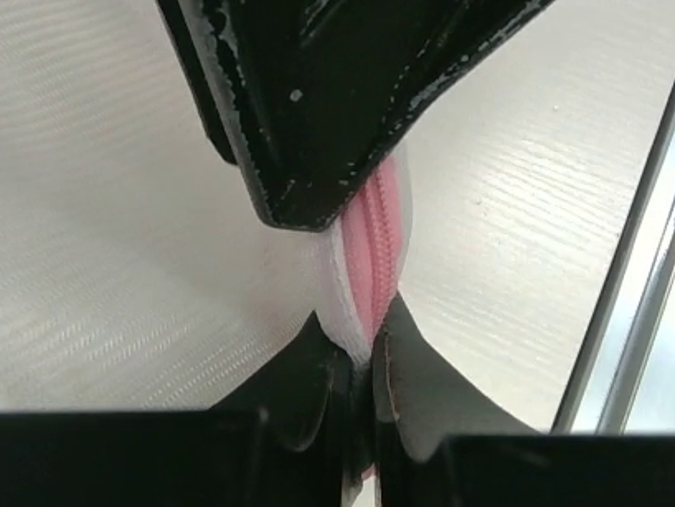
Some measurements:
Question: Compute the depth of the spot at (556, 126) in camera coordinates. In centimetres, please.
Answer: Approx. 25.1 cm.

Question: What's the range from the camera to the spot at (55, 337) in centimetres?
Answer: Approx. 24.1 cm.

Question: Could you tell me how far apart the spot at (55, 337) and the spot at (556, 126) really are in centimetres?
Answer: Approx. 20.8 cm.

